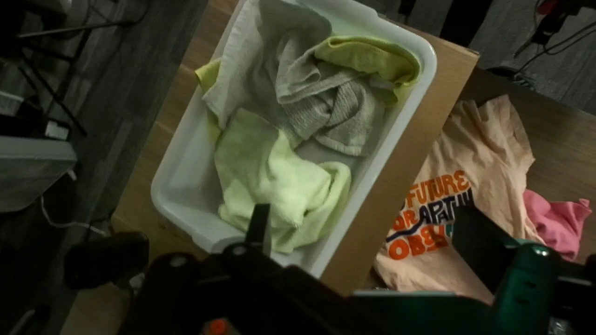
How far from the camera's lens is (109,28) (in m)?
1.83

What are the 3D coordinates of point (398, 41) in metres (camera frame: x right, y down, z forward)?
(0.119, -0.154, 0.409)

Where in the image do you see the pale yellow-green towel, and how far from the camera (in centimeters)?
(279, 185), 47.5 centimeters

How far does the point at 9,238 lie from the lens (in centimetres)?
202.0

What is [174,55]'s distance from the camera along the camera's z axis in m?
1.73

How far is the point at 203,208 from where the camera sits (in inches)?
20.87

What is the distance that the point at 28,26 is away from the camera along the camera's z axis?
1.90m

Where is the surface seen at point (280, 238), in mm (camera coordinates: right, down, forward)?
(-27, 101, 497)

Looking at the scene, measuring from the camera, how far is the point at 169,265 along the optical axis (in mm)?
104

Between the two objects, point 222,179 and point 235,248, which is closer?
point 235,248

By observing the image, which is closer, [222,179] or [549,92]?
[222,179]

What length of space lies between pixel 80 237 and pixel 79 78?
0.88m

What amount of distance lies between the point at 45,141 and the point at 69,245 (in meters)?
0.59

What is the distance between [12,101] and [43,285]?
1054 mm

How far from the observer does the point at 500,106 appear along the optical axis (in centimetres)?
68.5

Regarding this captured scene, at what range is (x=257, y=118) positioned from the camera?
0.52 metres

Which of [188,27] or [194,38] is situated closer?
[194,38]

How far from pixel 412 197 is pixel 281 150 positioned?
33.3 cm

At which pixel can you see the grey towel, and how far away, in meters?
(303, 79), 0.450 meters
